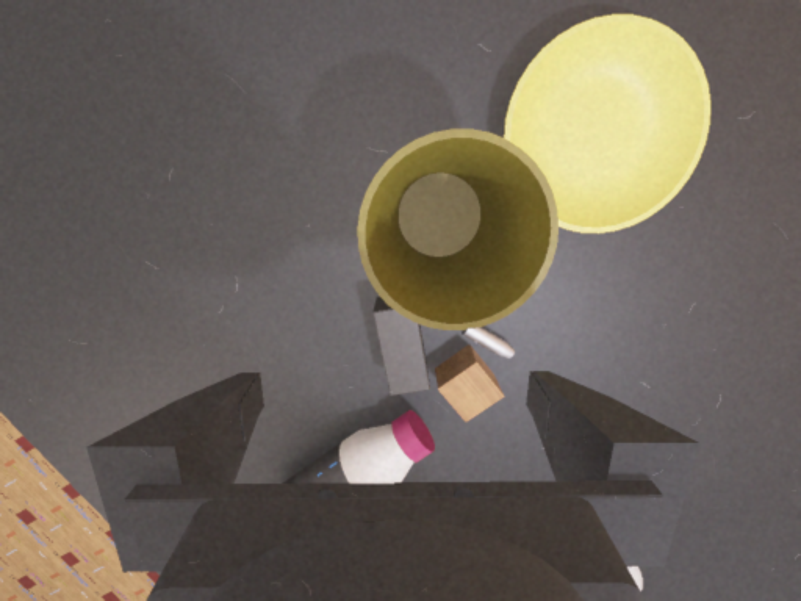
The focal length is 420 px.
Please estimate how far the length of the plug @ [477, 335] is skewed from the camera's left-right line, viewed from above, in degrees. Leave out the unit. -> 31
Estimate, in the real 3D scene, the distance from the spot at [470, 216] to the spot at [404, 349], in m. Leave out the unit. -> 0.089
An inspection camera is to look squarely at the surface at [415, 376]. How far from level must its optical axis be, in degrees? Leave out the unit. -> 90
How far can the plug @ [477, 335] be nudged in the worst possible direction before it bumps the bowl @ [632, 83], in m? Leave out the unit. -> 0.077
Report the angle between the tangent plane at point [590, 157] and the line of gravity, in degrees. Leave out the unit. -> 90
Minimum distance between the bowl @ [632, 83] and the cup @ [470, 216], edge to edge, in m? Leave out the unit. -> 0.013
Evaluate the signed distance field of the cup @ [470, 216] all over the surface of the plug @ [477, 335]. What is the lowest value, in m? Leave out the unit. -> 0.036
